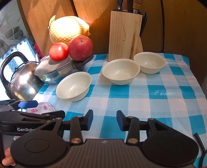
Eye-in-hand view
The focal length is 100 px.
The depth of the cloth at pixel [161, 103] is 219 mm.
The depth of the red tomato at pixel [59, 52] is 268 mm.
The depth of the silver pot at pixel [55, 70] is 294 mm.
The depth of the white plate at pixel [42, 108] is 260 mm.
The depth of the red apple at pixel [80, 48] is 261 mm.
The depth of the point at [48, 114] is 124 mm.
